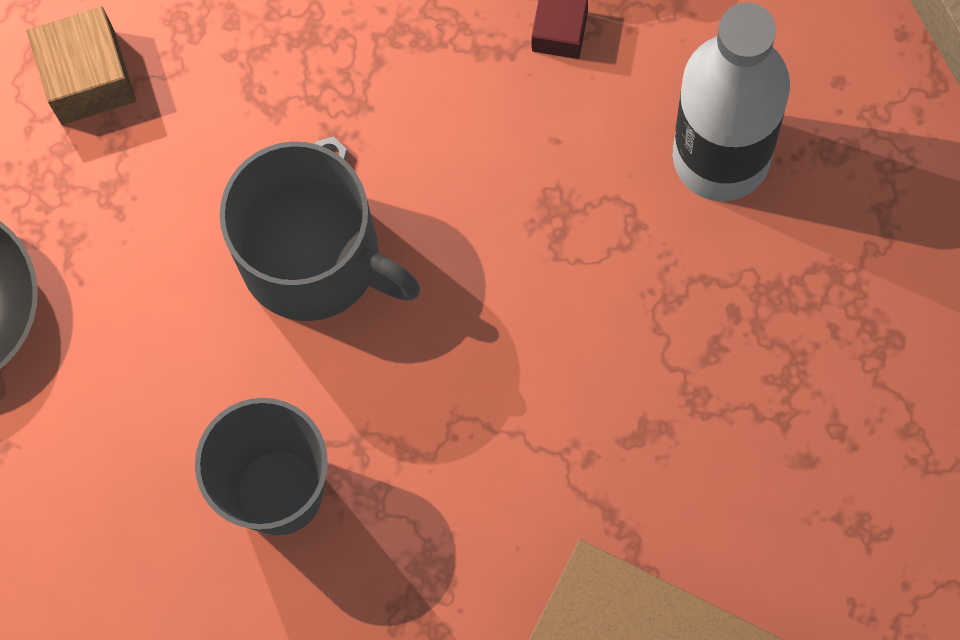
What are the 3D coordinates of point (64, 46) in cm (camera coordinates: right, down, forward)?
(-24.9, -16.4, 162.9)

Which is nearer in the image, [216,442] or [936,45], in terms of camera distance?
[216,442]

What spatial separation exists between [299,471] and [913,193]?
1.333 feet

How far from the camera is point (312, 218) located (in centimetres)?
164.6

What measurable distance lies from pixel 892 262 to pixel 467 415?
0.272m

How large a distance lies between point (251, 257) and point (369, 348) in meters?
0.091

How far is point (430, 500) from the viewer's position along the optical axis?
1610mm

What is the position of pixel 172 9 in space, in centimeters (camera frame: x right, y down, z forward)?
(-19.0, -19.2, 168.3)

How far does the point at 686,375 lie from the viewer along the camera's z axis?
1.622m

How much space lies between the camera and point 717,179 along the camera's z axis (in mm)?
1600

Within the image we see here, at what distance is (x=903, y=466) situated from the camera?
160.6cm

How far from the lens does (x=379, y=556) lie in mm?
1603

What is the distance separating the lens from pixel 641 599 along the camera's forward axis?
5.093ft

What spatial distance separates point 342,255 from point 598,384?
17.3cm

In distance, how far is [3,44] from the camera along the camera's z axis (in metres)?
1.681

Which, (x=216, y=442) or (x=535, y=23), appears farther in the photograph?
(x=535, y=23)
